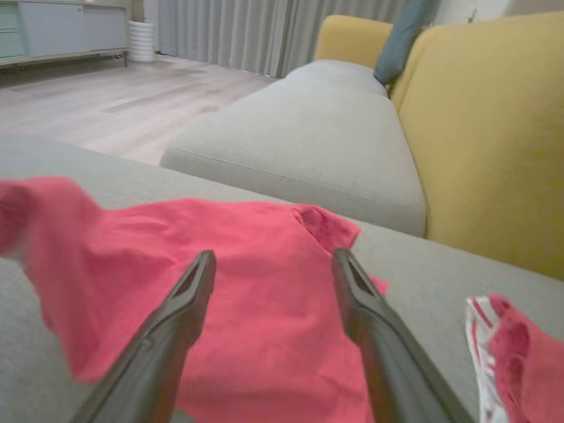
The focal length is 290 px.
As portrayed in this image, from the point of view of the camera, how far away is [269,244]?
198 mm

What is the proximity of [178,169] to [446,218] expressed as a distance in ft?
1.681

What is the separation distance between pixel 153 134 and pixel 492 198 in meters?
1.455

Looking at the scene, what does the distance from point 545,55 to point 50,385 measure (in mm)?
637

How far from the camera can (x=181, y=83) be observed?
2.534 m

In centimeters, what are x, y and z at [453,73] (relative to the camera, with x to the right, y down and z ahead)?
(42.9, -34.5, 75.8)

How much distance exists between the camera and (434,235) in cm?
54.8

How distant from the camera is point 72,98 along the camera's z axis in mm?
1767

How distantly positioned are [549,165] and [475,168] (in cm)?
9.9

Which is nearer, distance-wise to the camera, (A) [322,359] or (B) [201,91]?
(A) [322,359]

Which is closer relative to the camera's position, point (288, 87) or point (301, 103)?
point (301, 103)

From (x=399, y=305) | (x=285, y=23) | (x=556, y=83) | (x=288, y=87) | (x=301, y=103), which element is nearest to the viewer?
(x=399, y=305)

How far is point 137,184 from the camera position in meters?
0.367

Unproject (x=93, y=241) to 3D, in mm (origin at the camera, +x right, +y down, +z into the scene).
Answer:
(-121, 19, 180)

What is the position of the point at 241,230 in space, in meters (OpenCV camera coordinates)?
(-0.030, 0.014, 0.212)

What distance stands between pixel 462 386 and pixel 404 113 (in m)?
1.150

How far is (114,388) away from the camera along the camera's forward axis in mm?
54

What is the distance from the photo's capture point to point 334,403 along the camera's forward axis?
15.7cm

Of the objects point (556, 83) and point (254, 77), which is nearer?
point (556, 83)

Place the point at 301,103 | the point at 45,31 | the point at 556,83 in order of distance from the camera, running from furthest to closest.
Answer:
the point at 45,31 > the point at 301,103 > the point at 556,83

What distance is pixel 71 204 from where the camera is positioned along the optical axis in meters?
0.164

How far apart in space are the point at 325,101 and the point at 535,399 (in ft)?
3.059

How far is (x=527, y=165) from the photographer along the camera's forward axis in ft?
1.326
